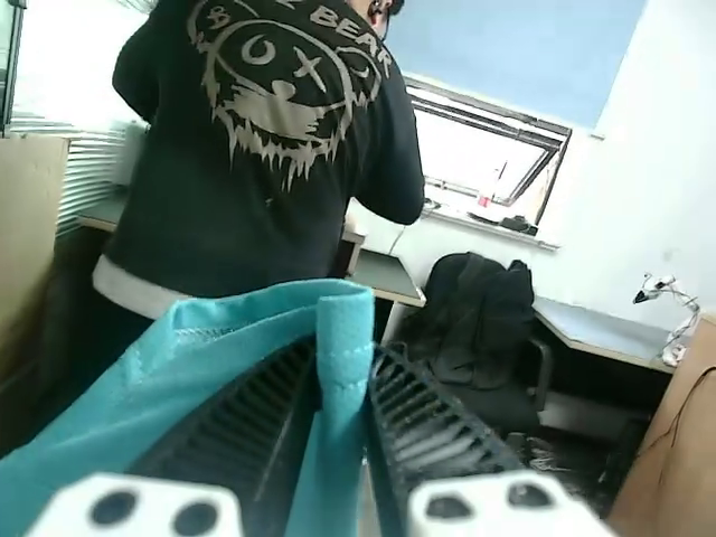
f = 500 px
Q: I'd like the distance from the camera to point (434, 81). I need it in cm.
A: Approximately 209.6 centimetres.
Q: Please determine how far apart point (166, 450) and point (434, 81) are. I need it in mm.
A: Approximately 2188 millimetres.
